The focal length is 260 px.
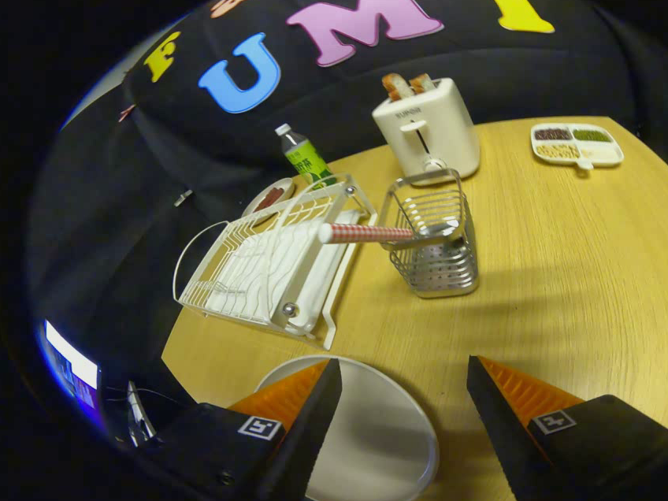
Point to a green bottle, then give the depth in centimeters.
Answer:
(303, 157), 49.9 centimeters

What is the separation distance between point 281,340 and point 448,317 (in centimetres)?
23.8

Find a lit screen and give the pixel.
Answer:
(71,367)

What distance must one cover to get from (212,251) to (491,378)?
23.81 inches

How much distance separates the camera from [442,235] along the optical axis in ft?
0.59

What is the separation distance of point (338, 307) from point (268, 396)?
22.5 cm

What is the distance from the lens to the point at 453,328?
8.04 inches

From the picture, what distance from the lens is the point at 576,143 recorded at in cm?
23.3

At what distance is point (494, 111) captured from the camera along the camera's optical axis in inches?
18.64

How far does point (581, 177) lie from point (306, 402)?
0.41 meters

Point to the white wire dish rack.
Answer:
(273,268)

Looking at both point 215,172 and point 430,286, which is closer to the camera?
point 430,286

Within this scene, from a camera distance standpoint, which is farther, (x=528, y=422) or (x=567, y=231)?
(x=567, y=231)

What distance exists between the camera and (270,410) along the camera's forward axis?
0.09 meters

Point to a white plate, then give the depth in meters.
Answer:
(376, 443), 0.161 meters

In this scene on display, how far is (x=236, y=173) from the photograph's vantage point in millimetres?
969

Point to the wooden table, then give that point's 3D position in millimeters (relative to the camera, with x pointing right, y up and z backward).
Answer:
(603,285), at (225, -32, -127)

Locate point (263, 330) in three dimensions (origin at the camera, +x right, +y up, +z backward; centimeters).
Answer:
(-12.0, -14.2, -38.9)

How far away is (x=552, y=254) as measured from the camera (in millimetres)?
184

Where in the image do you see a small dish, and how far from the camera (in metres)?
(271, 198), 0.727 metres

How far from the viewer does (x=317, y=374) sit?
0.12 metres

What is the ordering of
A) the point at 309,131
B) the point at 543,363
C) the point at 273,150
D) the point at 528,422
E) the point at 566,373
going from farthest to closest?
the point at 273,150, the point at 309,131, the point at 543,363, the point at 566,373, the point at 528,422

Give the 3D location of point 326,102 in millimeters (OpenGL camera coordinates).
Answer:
(-55, 472, -614)
